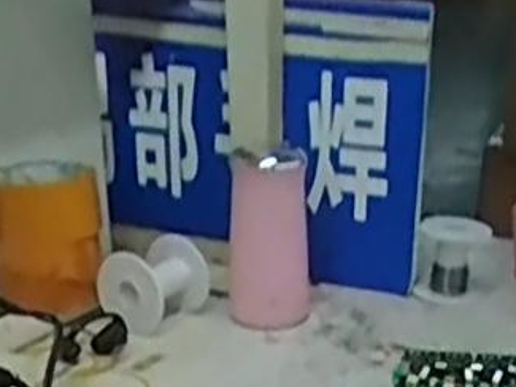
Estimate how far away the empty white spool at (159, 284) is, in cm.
78.8
